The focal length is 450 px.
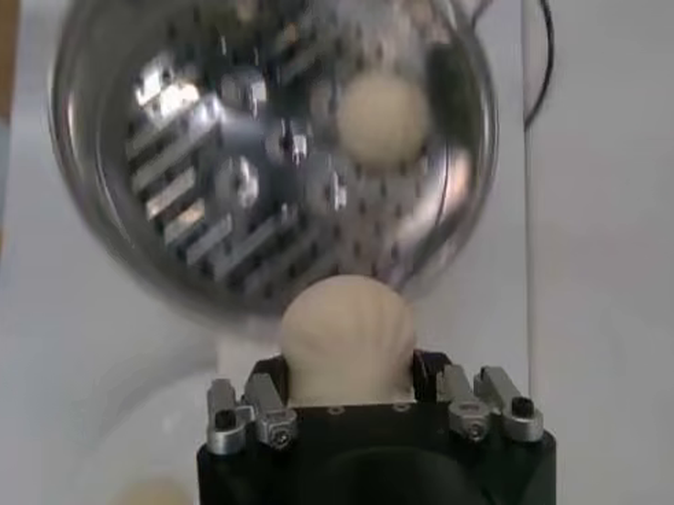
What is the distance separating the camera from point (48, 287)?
0.456m

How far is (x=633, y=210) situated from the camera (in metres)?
0.617

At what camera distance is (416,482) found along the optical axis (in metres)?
0.123

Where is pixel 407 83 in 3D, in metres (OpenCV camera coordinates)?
(0.054, -0.130, 0.350)

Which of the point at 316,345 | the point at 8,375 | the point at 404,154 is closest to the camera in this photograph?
the point at 316,345

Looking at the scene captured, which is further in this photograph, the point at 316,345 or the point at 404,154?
the point at 404,154

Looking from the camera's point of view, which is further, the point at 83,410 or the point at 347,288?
the point at 83,410

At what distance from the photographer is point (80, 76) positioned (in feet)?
0.964

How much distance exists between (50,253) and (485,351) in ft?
1.651

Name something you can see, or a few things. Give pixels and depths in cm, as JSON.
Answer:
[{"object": "perforated tray", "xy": [229, 192], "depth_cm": 35.8}, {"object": "held baozi", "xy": [346, 339], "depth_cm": 21.9}]

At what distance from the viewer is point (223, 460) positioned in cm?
13.7

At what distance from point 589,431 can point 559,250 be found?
233 millimetres

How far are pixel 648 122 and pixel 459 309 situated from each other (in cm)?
38.6

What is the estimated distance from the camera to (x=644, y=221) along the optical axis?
62.0 cm

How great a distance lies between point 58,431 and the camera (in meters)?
0.443

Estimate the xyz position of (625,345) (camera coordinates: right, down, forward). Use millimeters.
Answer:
(381, 122, 596)

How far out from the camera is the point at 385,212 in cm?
37.7

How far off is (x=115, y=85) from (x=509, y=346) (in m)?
0.506
